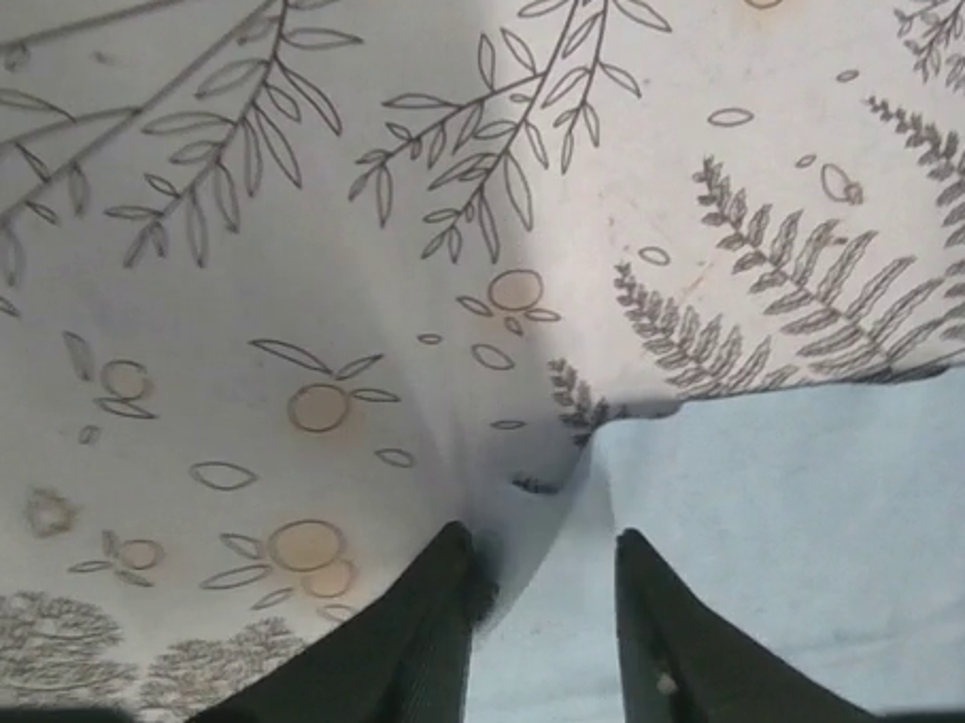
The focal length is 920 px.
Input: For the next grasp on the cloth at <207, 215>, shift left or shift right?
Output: Left.
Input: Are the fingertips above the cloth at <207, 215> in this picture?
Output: No.
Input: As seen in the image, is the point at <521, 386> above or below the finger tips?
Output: Above.
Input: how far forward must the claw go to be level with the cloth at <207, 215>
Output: 0.6 in.
